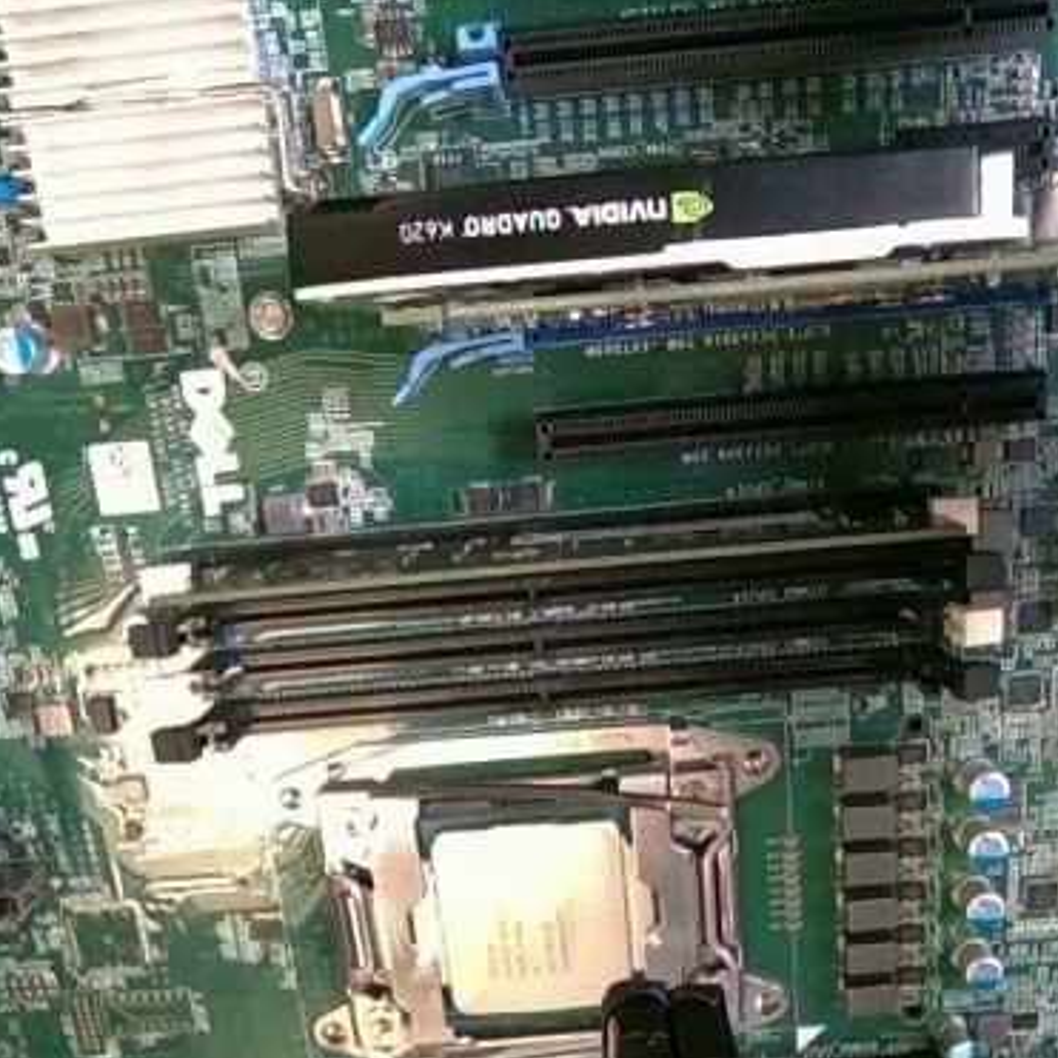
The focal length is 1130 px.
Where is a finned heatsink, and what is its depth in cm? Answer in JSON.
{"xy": [126, 84], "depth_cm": 18.4}
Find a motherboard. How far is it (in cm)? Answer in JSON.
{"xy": [423, 663], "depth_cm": 21.8}
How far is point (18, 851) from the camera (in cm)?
23.7
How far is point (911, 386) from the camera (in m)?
0.20
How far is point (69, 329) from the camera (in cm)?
20.1
